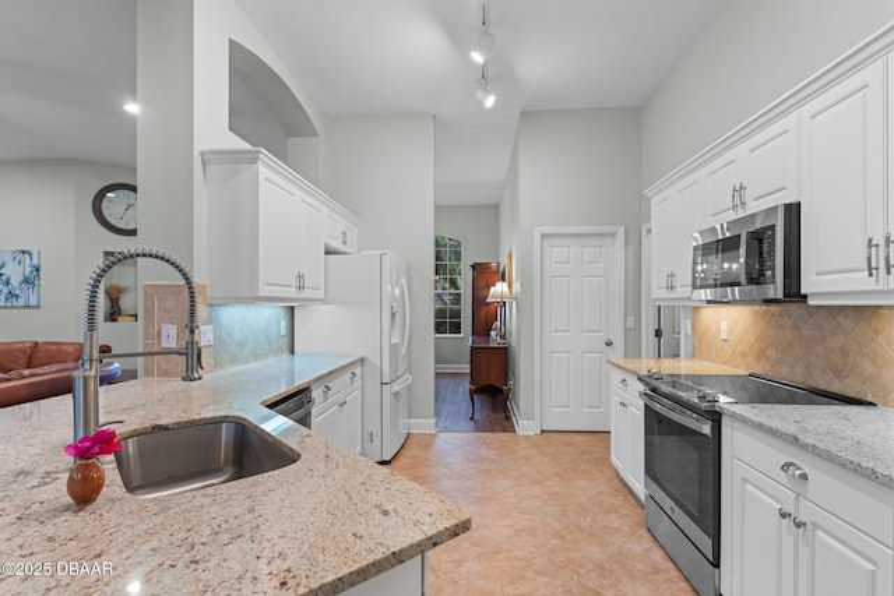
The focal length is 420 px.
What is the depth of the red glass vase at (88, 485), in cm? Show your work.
Endpoints: (85, 458), (85, 505)
True size ≈ 9.4 cm
Apparent size = 505 - 458 = 47 px
Distance = focal length * true size / apparent size = 420 * 9.4 / 47 = 84.0 cm
